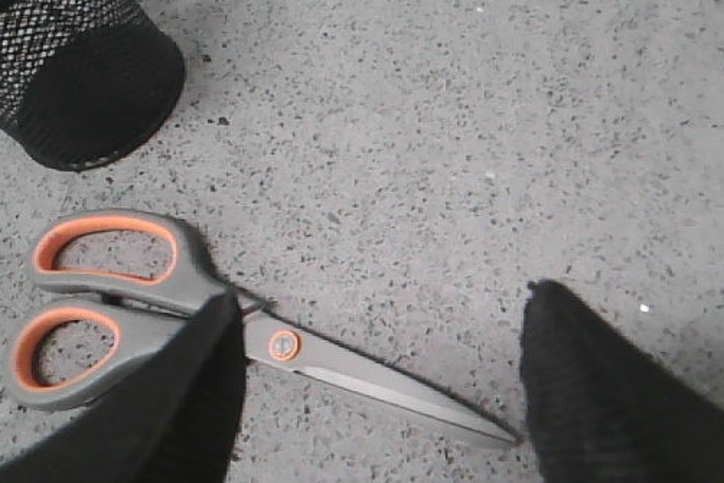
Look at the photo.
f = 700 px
What's the distance to the scissors at x=279, y=343 from the camera position?
241 millimetres

Looking at the wrist camera feed, what's the up/down separation between the scissors at x=279, y=343 and the gripper's pointing line?
76 millimetres down

does the gripper need to shift left to line up with the scissors at x=279, y=343
yes

